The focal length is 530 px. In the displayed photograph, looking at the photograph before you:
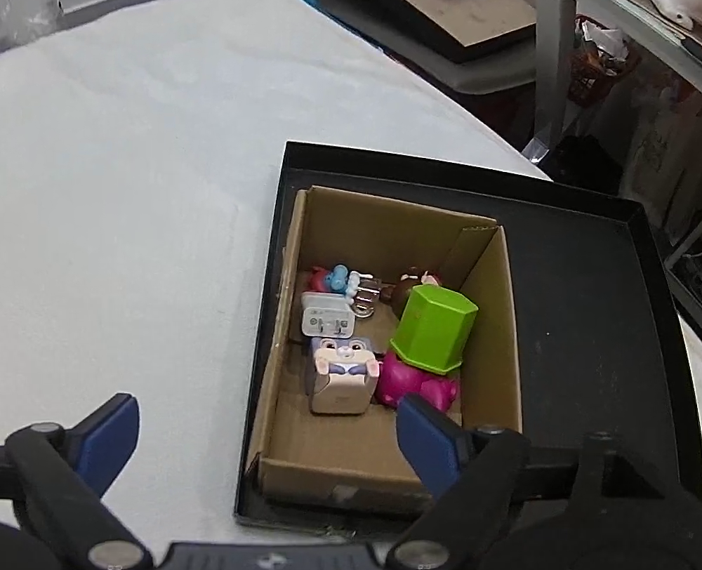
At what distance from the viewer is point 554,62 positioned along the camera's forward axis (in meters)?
0.60

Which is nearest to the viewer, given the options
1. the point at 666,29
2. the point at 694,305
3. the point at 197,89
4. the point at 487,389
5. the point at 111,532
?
the point at 111,532

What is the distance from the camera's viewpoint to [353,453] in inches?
13.23

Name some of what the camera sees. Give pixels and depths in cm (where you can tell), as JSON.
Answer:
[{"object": "table", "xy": [65, 231], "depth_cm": 40.4}, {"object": "pink toy", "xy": [416, 385]}, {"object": "green hexagonal block", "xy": [434, 329], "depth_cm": 34.4}, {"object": "brown cardboard box", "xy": [493, 301], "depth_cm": 35.1}, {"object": "shallow black tray", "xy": [592, 301], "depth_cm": 46.6}, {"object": "white charger", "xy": [326, 321], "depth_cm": 34.7}]

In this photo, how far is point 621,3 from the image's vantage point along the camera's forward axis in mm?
411

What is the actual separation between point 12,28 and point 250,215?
122.6cm

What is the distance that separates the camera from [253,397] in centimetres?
34.9

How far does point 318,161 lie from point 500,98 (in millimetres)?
394

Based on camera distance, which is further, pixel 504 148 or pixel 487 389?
pixel 504 148

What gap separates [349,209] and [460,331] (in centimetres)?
11.3

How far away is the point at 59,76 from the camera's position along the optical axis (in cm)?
52.8

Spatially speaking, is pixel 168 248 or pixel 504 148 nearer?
pixel 168 248

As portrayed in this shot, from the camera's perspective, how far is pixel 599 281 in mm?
482

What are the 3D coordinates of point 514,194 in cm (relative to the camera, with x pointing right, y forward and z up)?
(16.8, 51.1, 9.0)

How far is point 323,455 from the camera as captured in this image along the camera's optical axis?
0.33 m

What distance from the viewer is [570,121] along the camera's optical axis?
82.4 centimetres

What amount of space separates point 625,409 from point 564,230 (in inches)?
7.53

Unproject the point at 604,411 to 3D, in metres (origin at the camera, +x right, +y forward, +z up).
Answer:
(0.222, 0.405, -0.107)
